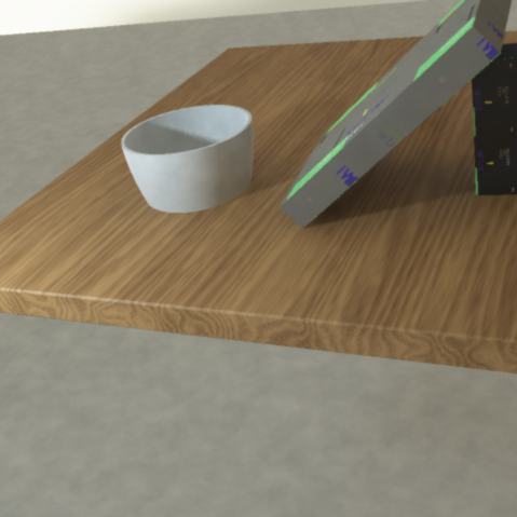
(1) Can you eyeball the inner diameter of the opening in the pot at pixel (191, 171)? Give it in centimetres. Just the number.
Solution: 13.5
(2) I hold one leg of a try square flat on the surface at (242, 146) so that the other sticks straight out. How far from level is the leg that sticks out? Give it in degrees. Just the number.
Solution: 5
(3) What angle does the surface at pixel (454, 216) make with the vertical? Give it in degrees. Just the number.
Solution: 90
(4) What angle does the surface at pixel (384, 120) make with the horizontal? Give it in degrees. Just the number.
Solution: 90
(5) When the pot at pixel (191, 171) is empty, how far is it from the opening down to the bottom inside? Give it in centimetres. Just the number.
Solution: 6.7
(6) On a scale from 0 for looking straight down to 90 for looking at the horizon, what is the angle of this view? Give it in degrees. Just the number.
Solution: 61
